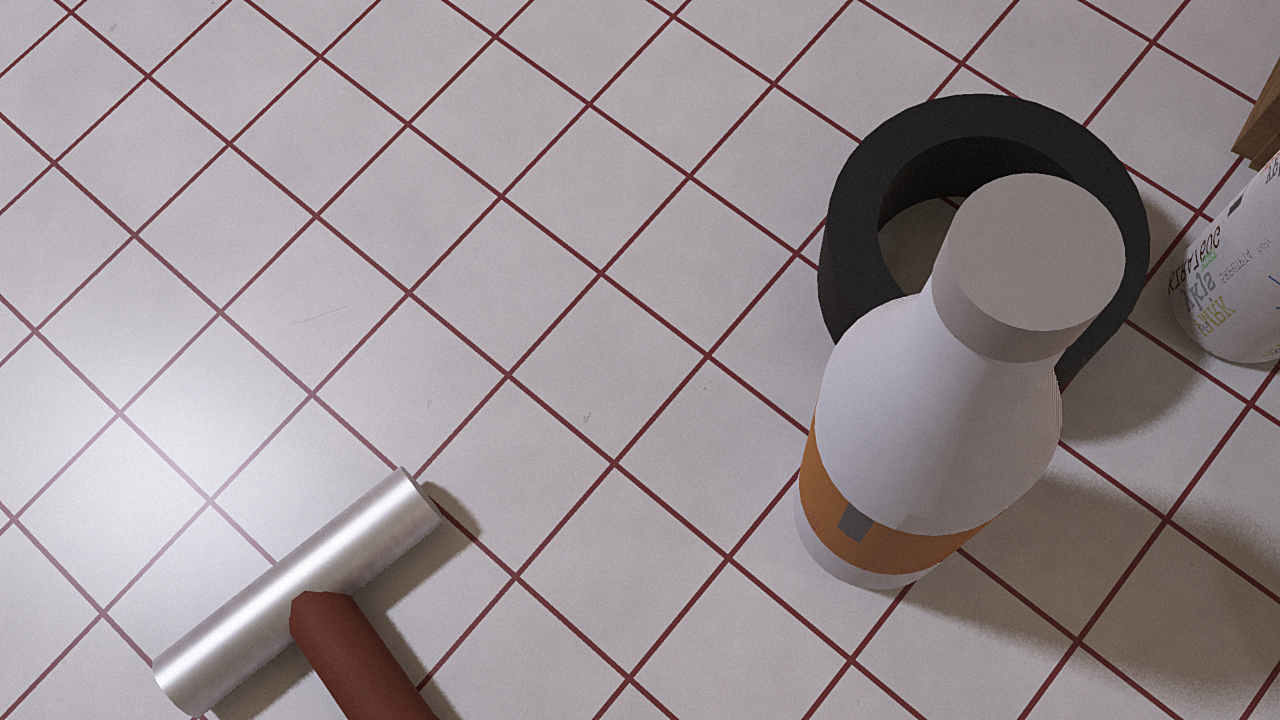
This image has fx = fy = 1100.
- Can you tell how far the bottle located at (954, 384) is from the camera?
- 8.7 inches
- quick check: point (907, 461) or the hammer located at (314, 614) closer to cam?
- point (907, 461)
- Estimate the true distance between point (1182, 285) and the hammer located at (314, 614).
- 13.3 inches
